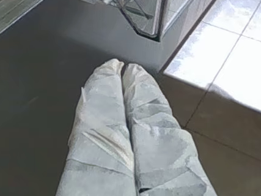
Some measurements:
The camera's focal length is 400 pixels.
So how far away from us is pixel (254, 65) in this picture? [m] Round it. 1.50m.
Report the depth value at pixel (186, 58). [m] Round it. 1.51m.
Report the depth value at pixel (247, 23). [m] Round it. 1.65m.
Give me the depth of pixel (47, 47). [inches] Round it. 22in.
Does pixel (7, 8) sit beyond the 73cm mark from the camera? No.
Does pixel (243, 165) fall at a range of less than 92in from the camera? Yes.
